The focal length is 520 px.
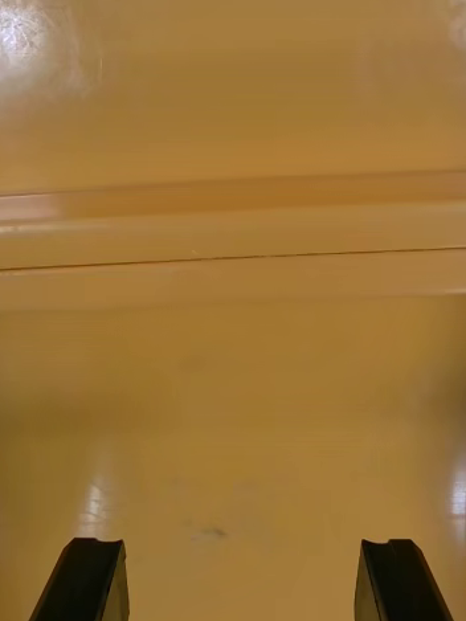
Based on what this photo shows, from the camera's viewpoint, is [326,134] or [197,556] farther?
[197,556]

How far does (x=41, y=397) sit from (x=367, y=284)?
0.567 ft

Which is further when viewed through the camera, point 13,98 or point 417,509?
point 417,509

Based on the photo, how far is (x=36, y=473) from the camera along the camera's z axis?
272 millimetres

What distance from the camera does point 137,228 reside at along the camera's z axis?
0.544ft

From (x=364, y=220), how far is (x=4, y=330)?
17.7cm

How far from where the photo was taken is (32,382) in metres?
0.256

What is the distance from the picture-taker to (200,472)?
0.877ft

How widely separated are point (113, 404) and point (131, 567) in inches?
3.89

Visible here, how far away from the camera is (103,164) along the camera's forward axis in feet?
0.733

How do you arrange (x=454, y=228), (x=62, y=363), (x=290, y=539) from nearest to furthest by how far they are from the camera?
(x=454, y=228) → (x=62, y=363) → (x=290, y=539)

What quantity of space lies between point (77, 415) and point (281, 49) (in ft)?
0.628

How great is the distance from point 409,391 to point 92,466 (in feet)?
0.535

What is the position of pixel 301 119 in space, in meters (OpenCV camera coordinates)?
(0.028, -0.079, 0.214)

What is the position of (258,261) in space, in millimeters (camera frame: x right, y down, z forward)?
(8, -16, 167)

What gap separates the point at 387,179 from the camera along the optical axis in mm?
213

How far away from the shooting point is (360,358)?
24.5cm

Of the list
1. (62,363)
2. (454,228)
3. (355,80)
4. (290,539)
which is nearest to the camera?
(454,228)

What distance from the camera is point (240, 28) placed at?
0.204m

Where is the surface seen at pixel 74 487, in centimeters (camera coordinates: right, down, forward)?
(-8.2, 9.2, 27.4)

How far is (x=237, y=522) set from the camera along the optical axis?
275 mm

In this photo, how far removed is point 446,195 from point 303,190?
52 mm

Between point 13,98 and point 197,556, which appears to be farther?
point 197,556
